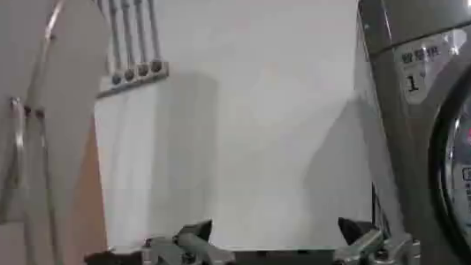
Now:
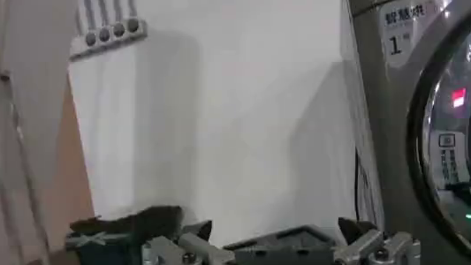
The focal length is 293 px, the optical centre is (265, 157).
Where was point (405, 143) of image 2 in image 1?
[427, 177]
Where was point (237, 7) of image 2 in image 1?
[254, 49]
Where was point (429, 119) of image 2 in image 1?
[450, 153]
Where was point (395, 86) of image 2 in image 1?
[414, 121]
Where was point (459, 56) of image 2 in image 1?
out of view
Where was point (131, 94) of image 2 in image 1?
[151, 129]
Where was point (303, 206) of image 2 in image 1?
[319, 242]
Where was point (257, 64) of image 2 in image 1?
[273, 101]
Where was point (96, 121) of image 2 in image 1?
[116, 154]
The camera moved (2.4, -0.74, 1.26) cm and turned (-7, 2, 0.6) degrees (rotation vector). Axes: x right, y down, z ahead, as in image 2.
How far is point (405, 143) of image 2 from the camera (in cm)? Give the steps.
Match in image 1: (427, 177)
Lens distortion: small
Without the rotation = (427, 177) rotated by (7, -2, -0.6) degrees = (414, 140)
Disparity in x = 414 − 405 = 9 px, too small to triangulate
Estimated depth ≈ 57.6 cm
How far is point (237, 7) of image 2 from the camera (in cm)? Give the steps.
Match in image 1: (254, 49)
Lens distortion: small
Without the rotation = (254, 49) rotated by (7, -2, -0.6) degrees = (241, 6)
Disparity in x = 241 − 237 = 4 px, too small to triangulate
Estimated depth ≈ 145.6 cm
